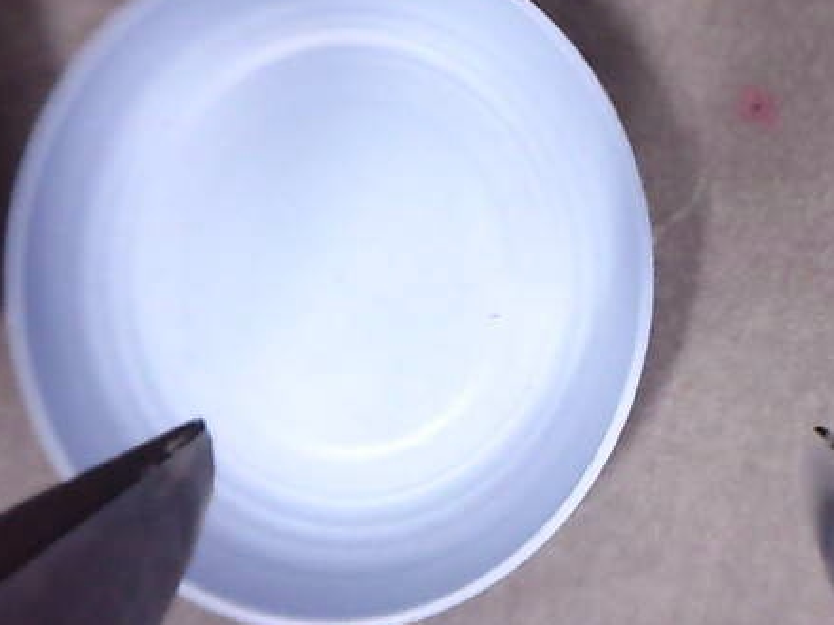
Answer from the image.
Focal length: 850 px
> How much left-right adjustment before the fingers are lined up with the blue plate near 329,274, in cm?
left: 6.2
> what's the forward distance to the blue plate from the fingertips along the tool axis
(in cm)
14.1
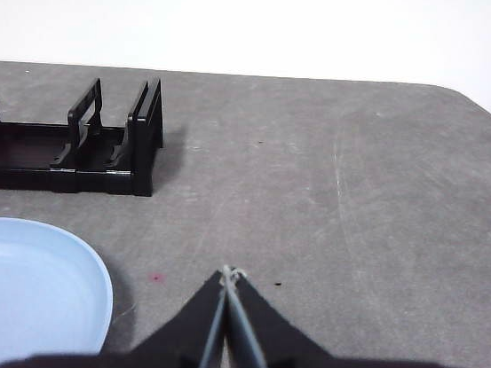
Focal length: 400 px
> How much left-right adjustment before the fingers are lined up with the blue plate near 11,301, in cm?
left: 14.5
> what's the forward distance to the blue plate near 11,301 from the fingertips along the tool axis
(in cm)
11.0
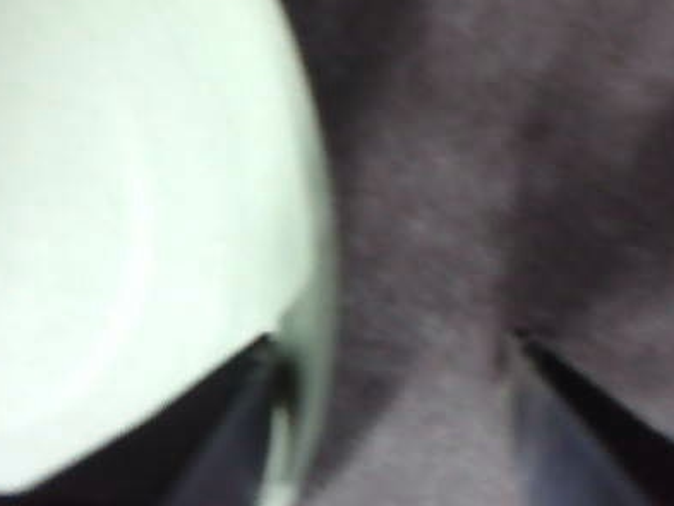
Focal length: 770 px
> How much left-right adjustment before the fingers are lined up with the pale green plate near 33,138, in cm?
left: 7.0
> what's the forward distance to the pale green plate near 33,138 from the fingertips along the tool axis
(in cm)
2.6
